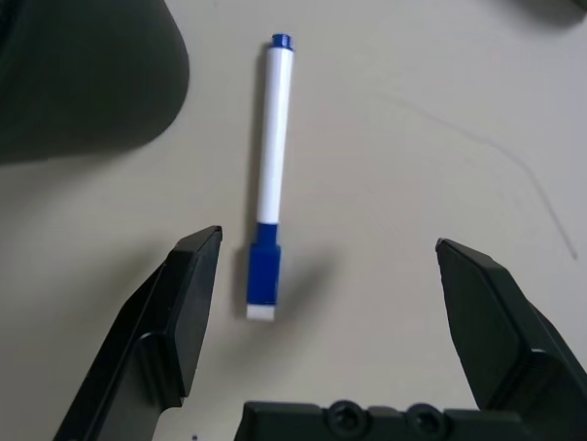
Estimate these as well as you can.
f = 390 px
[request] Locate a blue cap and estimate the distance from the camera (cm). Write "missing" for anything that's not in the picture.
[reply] <264, 272>, 15.5 centimetres
